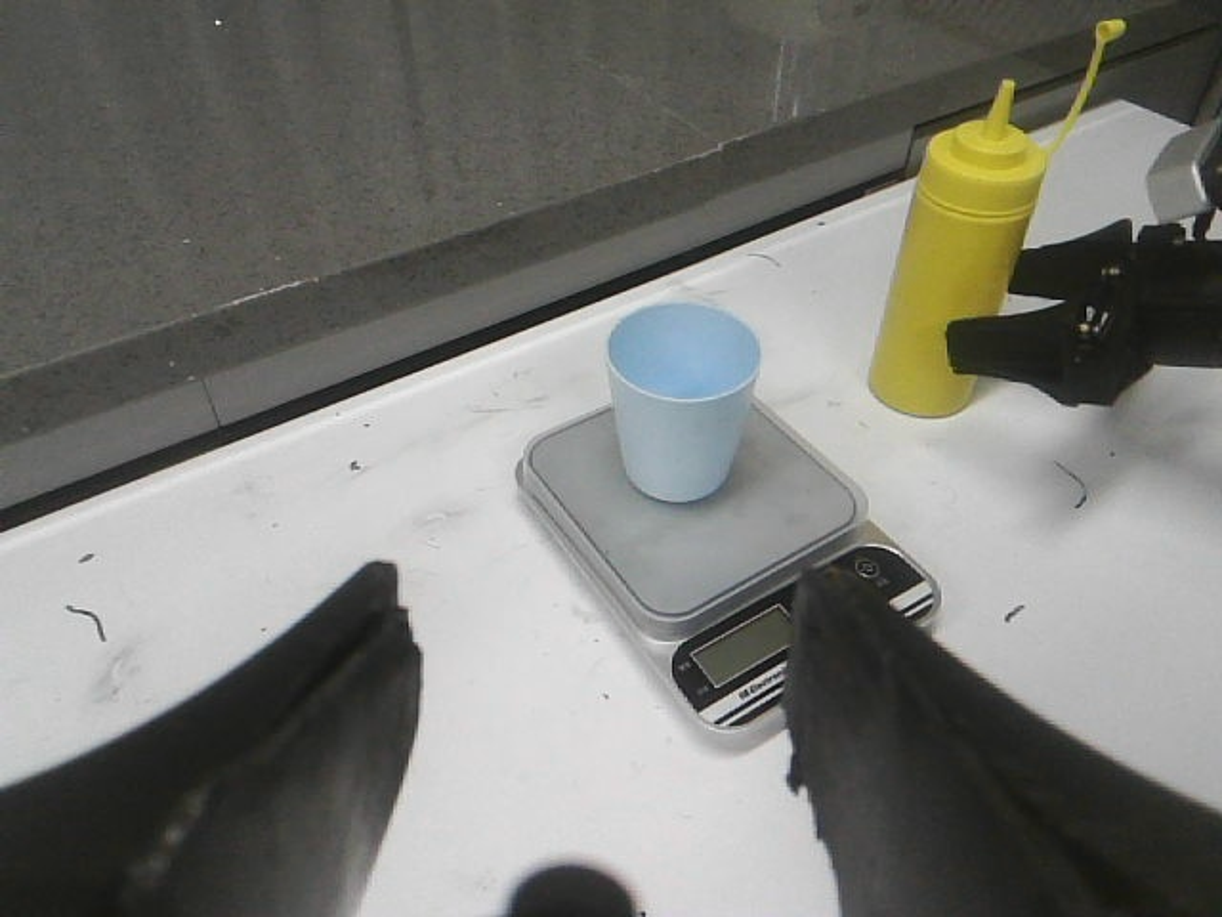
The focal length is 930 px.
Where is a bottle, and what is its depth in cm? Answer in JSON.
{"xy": [982, 170], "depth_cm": 47.8}
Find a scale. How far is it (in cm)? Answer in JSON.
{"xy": [697, 577], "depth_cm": 45.0}
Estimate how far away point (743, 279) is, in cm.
70.0
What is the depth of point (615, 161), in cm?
63.7
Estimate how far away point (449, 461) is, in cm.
56.2
